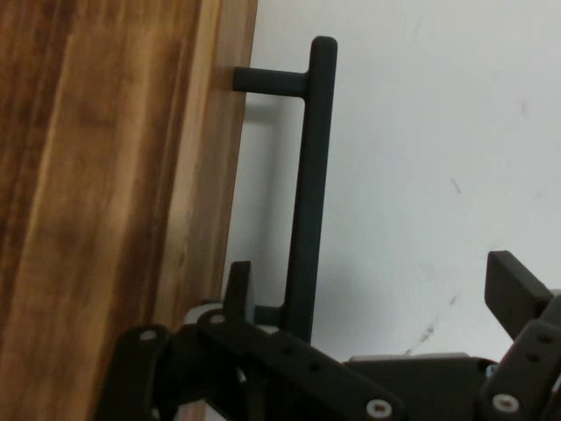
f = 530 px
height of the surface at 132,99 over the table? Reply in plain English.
It's 5.1 inches up.

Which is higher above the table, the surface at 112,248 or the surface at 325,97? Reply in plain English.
The surface at 112,248 is higher.

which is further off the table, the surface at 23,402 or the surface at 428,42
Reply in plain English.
It's the surface at 23,402.

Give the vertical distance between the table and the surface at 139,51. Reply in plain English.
It's 5.1 inches up.

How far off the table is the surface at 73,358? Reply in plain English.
It's 5.1 inches up.

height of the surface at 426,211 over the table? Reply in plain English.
Its height is 0.0 inches.

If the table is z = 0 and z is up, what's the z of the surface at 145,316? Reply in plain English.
It's 5.0 inches up.

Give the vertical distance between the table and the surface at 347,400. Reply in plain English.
Its height is 8.9 inches.

